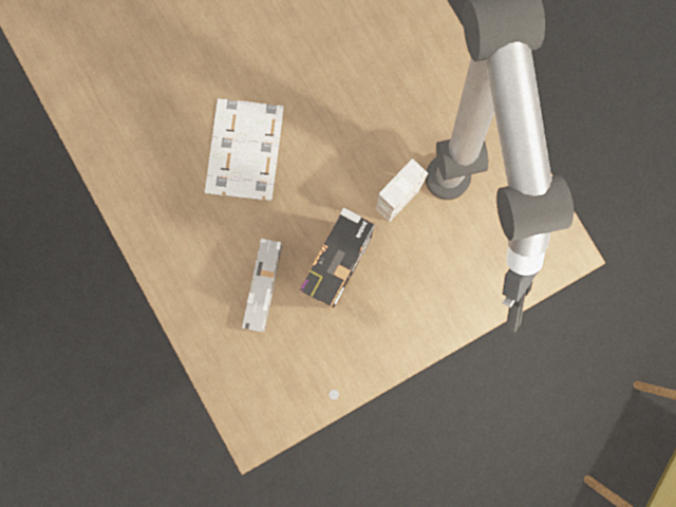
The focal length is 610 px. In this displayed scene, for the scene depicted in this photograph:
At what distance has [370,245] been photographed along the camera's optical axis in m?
1.32

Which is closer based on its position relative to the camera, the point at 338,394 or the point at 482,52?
the point at 482,52

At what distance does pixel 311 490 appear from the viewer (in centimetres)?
214.9

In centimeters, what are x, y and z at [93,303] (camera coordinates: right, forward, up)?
(-87.4, 223.4, -18.0)

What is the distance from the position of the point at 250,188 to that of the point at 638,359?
1.60 metres

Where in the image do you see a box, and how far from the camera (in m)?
(338,258), 1.104 m

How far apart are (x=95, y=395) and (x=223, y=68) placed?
137.3 cm

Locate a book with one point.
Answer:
[244,149]

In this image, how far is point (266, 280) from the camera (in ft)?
4.21

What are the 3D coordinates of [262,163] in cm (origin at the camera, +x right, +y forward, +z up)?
(-16.4, 133.9, 19.6)

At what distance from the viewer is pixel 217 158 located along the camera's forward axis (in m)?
1.34

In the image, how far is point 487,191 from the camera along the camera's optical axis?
1.33m

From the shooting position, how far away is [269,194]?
1331 millimetres

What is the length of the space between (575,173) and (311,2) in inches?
50.93

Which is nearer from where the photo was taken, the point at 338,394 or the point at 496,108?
the point at 496,108

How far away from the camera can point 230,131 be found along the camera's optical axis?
134.7cm

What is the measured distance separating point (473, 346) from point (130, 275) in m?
1.26

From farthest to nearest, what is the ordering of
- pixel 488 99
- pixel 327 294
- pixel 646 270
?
pixel 646 270, pixel 327 294, pixel 488 99

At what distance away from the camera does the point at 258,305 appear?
4.195ft
